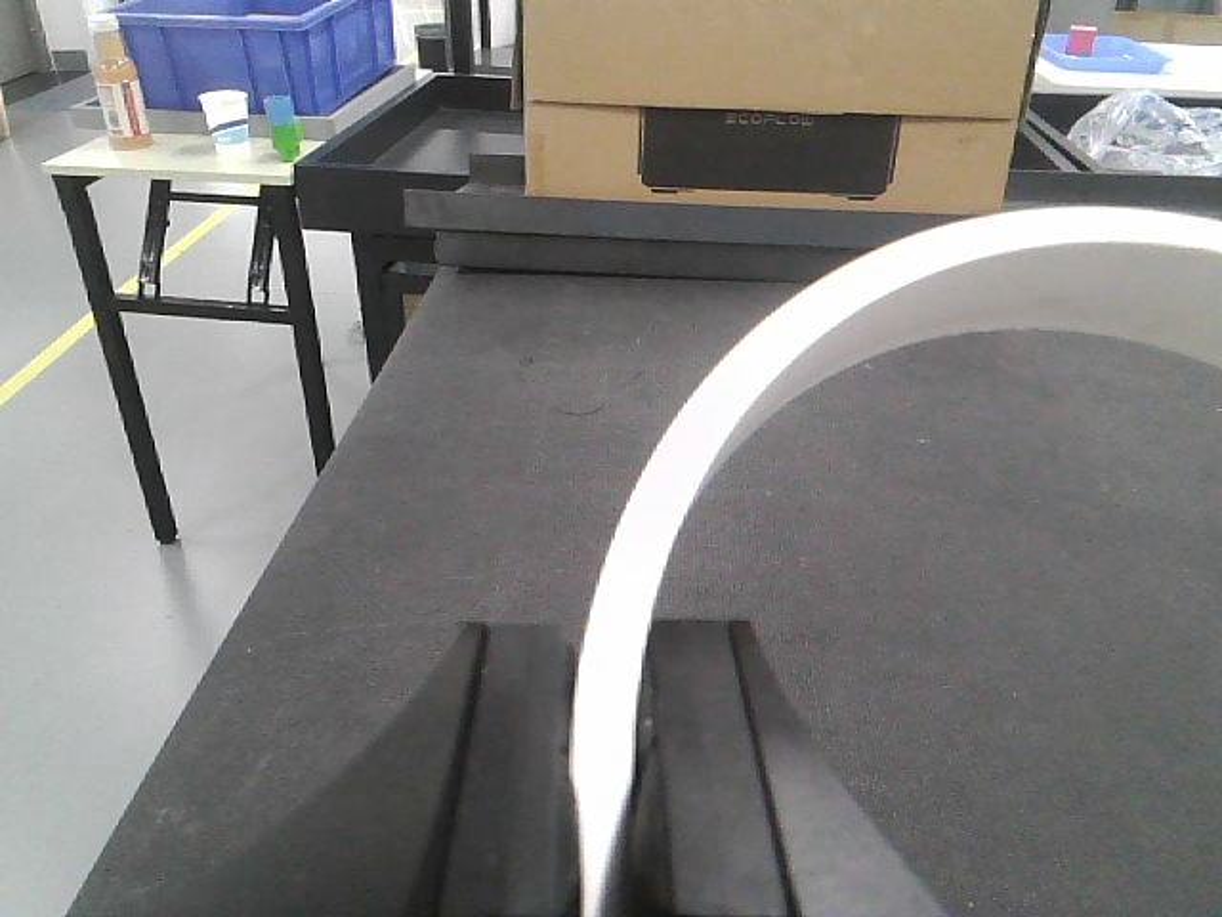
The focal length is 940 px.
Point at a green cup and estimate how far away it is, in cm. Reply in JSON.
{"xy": [285, 132], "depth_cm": 156.7}
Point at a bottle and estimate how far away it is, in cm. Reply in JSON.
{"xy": [121, 86], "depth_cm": 154.8}
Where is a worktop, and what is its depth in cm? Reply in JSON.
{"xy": [476, 497], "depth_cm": 65.9}
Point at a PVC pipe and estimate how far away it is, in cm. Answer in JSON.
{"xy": [623, 612], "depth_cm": 9.7}
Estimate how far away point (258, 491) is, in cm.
216.1
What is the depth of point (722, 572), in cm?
58.8
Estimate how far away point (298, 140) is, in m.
1.586
